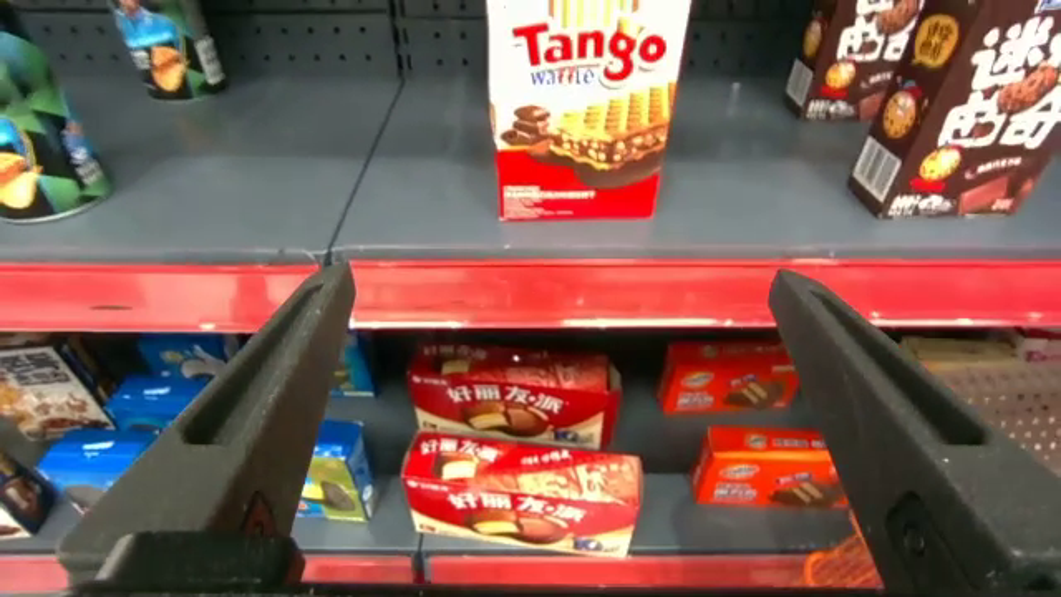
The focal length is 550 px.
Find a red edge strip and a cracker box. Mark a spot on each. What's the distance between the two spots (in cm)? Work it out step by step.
Red edge strip: pixel (514, 292), depth ≈ 32.3 cm
Cracker box: pixel (503, 491), depth ≈ 52.6 cm
Offset across the image ≈ 19.4 cm
Depth offset = 52.6 − 32.3 = 20.3 cm
Total distance = √(offset across the image² + depth offset²) = √(19.4² + 20.3²) = 28.1 cm
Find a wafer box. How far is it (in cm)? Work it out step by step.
Pixel: (584, 52)
Opposite edges: (489, 110), (672, 110)
Apparent span = 672 − 489 = 183 px
Real span ≈ 10.1 cm
Depth = focal length × real span ÷ apparent span = 550 × 10.1 ÷ 183 = 30.4 cm
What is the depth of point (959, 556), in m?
0.068
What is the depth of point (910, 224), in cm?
34.5
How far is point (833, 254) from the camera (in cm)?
32.7
